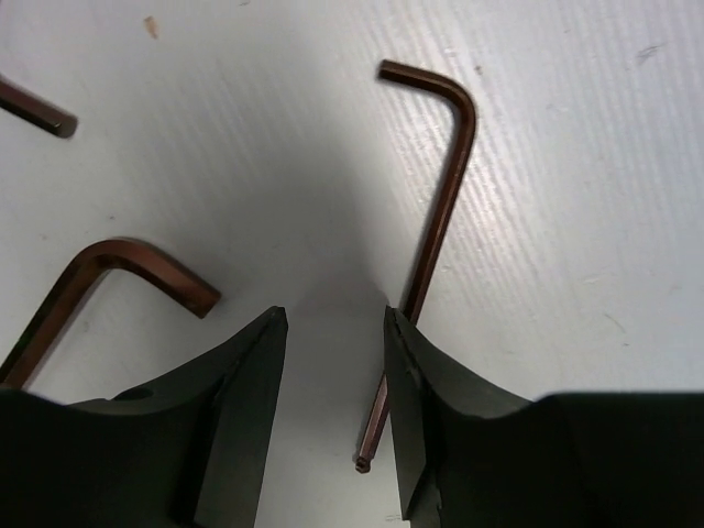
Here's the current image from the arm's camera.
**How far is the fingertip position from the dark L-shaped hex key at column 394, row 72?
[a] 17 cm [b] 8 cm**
b

